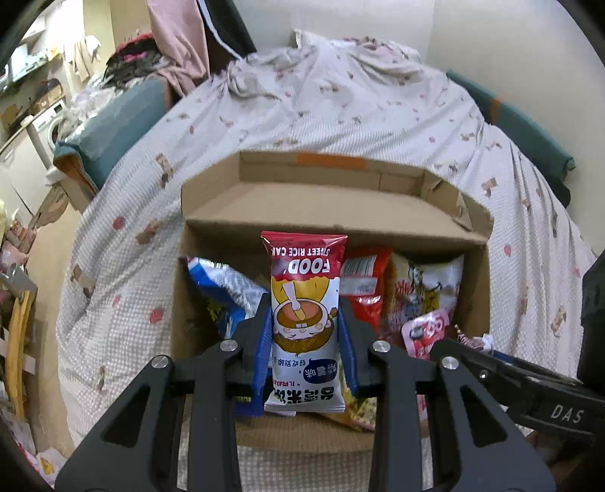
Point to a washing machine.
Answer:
(48, 124)

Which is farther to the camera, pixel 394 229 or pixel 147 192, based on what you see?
pixel 147 192

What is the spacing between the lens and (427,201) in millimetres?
301

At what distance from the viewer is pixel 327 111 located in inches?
24.94

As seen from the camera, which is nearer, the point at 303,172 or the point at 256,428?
the point at 256,428

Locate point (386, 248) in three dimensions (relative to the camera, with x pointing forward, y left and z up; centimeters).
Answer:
(19.1, -7.1, -0.5)

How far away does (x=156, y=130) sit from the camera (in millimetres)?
439

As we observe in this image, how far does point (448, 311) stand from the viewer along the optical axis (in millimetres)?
198

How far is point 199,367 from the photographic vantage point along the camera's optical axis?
0.212 ft

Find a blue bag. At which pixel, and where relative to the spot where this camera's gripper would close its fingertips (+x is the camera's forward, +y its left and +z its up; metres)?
(223, 284), offset (0.027, 0.057, 0.005)

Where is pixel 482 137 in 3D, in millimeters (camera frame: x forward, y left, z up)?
(520, -566, 332)

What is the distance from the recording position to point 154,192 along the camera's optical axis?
36.0cm

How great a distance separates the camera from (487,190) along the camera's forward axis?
393 millimetres

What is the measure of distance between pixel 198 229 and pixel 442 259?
0.24 meters

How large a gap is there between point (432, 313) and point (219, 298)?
0.19 meters

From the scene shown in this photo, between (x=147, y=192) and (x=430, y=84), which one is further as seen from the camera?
(x=430, y=84)

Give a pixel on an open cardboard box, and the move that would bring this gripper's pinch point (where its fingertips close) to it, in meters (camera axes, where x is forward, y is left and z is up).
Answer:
(480, 310), offset (0.041, -0.172, -0.031)

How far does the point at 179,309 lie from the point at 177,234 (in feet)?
0.68

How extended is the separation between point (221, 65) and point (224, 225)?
3.619 ft

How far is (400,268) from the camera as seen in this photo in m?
0.21
